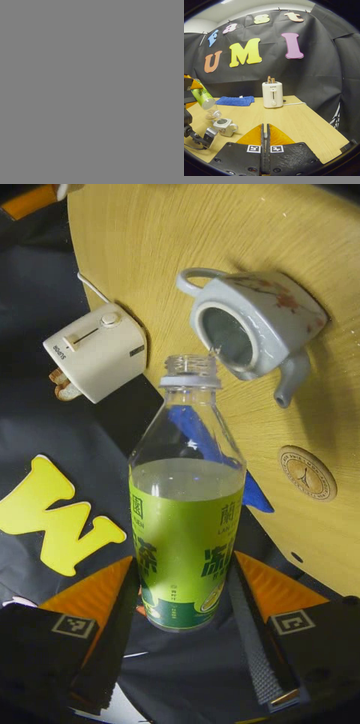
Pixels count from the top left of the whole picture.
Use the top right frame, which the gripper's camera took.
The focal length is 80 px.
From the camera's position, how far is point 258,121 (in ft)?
1.096

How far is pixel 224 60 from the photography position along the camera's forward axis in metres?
0.758

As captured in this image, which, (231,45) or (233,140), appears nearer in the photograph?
(233,140)

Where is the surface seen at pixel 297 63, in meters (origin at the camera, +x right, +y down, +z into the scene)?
(0.222, -0.250, 0.648)

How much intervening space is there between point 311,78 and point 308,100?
0.226 meters

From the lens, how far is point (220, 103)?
1.879 feet

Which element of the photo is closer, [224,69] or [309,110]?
[309,110]

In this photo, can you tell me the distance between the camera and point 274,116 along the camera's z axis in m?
0.378

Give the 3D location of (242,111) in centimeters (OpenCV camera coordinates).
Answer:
(-17.6, 16.1, 43.7)

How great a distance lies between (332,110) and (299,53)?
694 millimetres

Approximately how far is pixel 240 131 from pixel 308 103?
653 millimetres

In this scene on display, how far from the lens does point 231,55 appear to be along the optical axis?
74.0cm

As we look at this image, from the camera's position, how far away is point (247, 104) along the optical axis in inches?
22.23

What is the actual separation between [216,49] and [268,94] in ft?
3.299

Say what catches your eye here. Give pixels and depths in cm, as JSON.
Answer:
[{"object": "wooden table", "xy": [300, 124], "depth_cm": 27.8}, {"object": "blue cloth", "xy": [235, 100], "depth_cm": 61.6}, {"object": "white toaster", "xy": [272, 94], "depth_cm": 47.7}, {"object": "lidless teapot", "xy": [223, 126], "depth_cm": 19.0}]

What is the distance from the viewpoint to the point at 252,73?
0.725 m

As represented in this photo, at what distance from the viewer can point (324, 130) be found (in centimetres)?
20.6
